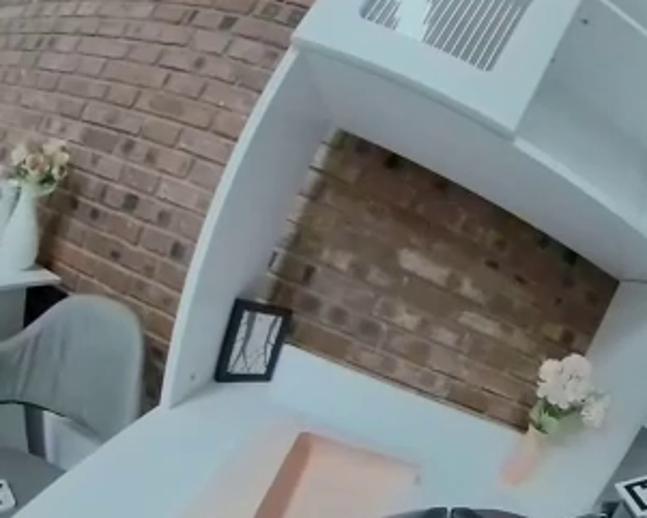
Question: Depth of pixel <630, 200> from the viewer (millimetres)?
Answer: 532 mm

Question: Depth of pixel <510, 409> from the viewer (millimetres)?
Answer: 634 mm

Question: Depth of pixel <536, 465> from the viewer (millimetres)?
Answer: 503 mm

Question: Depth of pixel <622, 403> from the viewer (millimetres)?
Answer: 361 mm

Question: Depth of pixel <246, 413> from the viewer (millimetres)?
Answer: 515 mm

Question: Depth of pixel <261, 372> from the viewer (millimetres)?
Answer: 641 mm

